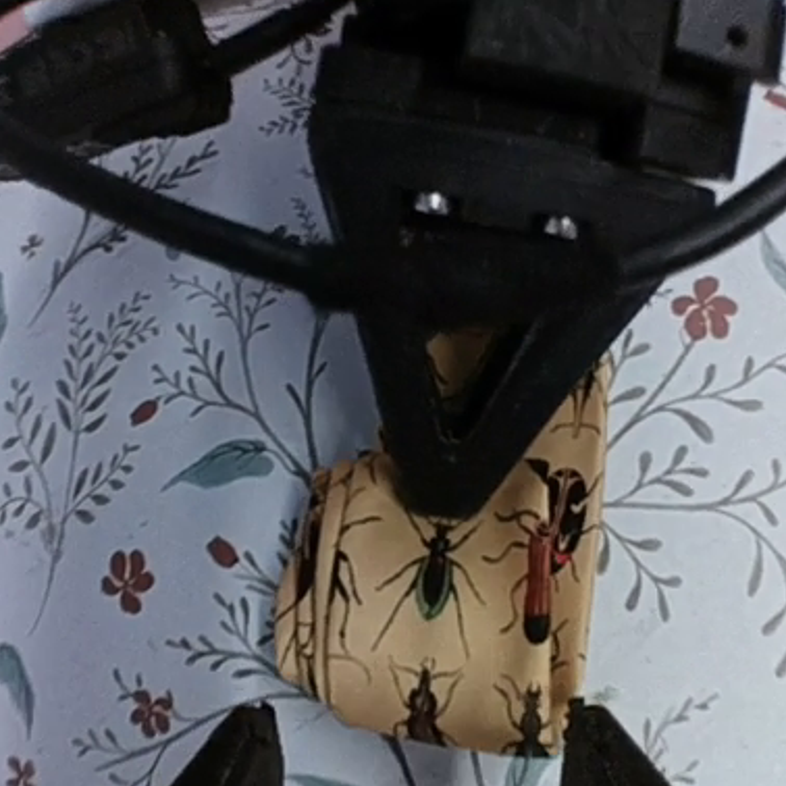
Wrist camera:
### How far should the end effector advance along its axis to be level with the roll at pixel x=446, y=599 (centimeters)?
Estimated 3.4 cm.

